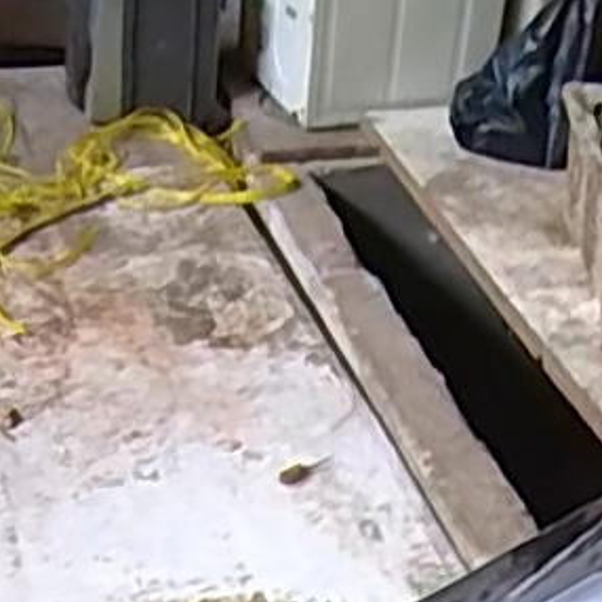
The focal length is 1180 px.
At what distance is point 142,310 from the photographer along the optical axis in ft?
4.335

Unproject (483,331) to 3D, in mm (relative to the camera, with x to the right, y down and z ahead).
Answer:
(189, 32, 1266)

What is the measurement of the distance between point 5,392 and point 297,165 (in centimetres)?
64.0

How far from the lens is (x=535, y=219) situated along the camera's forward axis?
58.76 inches

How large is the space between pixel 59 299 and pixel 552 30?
2.393ft

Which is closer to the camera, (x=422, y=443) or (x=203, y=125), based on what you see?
(x=422, y=443)

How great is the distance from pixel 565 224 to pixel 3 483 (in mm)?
754

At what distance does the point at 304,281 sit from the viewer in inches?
54.77

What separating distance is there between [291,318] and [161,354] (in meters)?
0.160

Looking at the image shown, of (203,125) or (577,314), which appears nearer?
(577,314)

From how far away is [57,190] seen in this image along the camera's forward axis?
1.535 meters

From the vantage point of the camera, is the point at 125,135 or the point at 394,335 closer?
the point at 394,335

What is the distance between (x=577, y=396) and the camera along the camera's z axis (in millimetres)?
1174

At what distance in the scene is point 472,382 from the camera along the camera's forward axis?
120.9 cm

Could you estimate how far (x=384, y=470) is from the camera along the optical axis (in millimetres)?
1103

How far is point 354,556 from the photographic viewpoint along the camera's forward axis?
3.237ft

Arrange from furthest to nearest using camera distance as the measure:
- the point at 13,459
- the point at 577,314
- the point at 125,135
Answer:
the point at 125,135, the point at 577,314, the point at 13,459

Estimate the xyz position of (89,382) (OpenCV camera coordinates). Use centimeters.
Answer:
(-21.5, 8.3, 118.9)

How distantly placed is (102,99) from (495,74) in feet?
1.893

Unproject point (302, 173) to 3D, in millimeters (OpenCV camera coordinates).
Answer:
(0, -175, 1629)

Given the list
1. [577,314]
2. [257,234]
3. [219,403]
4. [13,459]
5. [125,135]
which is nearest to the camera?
[13,459]

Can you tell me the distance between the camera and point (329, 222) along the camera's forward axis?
1.499 metres

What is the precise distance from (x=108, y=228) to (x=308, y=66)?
16.24 inches
